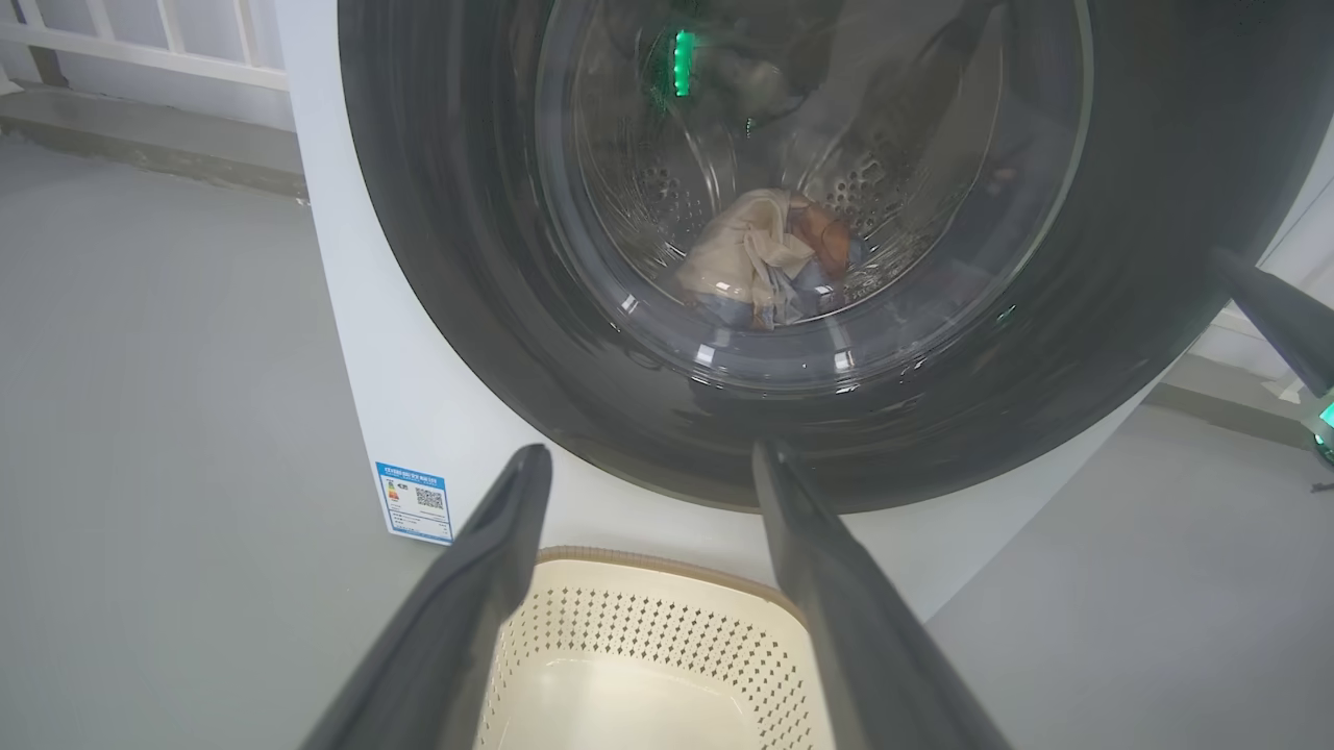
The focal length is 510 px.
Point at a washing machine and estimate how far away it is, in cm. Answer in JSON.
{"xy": [715, 225], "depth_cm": 41.8}
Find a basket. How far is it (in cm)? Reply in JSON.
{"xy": [655, 657], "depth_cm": 48.2}
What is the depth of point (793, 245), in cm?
41.4
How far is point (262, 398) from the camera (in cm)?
63.7
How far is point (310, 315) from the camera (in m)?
0.745
